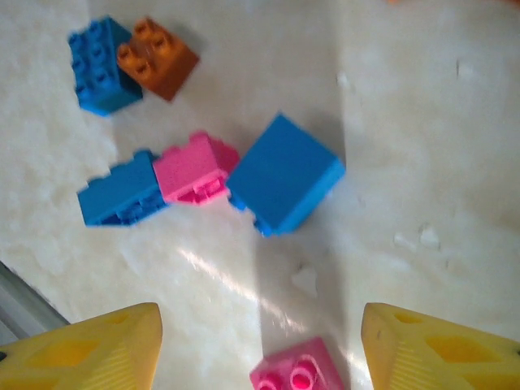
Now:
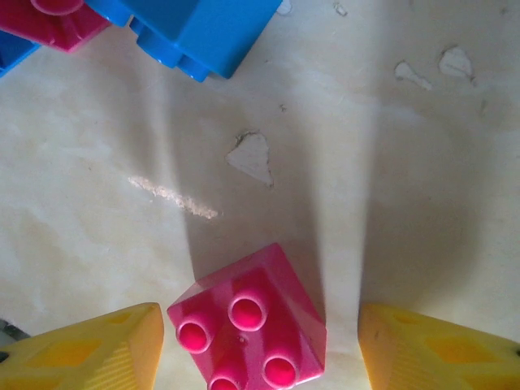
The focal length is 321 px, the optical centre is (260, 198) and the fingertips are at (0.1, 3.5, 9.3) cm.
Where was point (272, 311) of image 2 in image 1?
[316, 381]
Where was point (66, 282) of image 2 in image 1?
[175, 349]
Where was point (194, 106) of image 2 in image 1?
[272, 245]
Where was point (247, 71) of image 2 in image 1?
[305, 229]
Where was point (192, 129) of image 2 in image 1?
[270, 258]
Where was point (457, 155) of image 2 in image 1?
[433, 291]
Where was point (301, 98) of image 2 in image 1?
[338, 248]
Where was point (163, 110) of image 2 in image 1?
[252, 243]
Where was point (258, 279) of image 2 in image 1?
[308, 359]
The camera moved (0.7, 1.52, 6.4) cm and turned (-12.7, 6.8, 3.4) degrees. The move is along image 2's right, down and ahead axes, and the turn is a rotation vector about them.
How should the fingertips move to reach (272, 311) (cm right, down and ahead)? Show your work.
Match in image 1: (316, 381)
Lens distortion: small, but the shift is too small to rely on once the turn is undone
Estimated depth ≈ 7.6 cm
Right of the camera = (x − centre x) × depth / focal length = (272 − 260) × 7.6 / 321 = 0.3 cm
Down from the camera = (y − centre y) × depth / focal length = (311 − 198) × 7.6 / 321 = 2.7 cm
From the fingertips = (right, down, depth) − fingertips = (0.3, 2.7, 7.6) − (0.1, 3.5, 9.3) = (0.2, -0.8, -1.7) cm
If I closed now, would that point be between the fingertips? maybe
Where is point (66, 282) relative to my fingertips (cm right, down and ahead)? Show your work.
Match in image 1: (175, 349)
Lens distortion: small
With the camera's turn undone = (175, 349) rotated by (12.7, -6.8, -3.4) degrees = (148, 278)
Disparity in x = 148 − 66 = 82 px
Pixels from centre = 148 − 260 = -112 px
Depth = (focal length × move right − pixels from centre × move ahead) / disparity = (321 × 0.7 − (-112) × 6.4) / 82 = (224.7 − (-716.8)) / 82 = 941.5 / 82 = 11.5 cm
Right of the camera = (x − centre x) × depth / focal length = (66 − 260) × 11.5 / 321 = -7.0 cm
Down from the camera = (y − centre y) × depth / focal length = (282 − 198) × 11.5 / 321 = 3.0 cm
From the fingertips = (right, down, depth) − fingertips = (-7.0, 3.0, 11.5) − (0.1, 3.5, 9.3) = (-7.1, -0.5, 2.2) cm
If I closed now, would that point be between the fingertips? no
